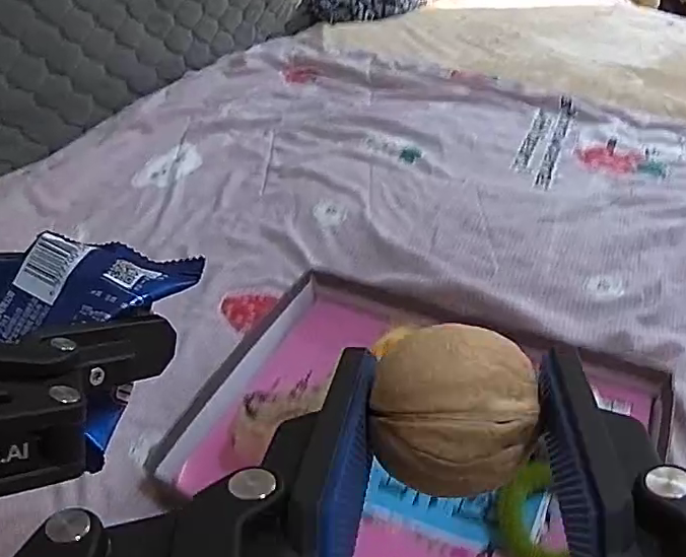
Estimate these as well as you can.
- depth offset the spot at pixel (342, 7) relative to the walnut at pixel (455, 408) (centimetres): 110.3
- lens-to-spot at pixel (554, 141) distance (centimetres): 74.1
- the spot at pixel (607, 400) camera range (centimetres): 43.1
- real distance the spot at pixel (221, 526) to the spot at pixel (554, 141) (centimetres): 75.3
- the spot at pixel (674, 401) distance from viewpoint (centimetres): 38.8
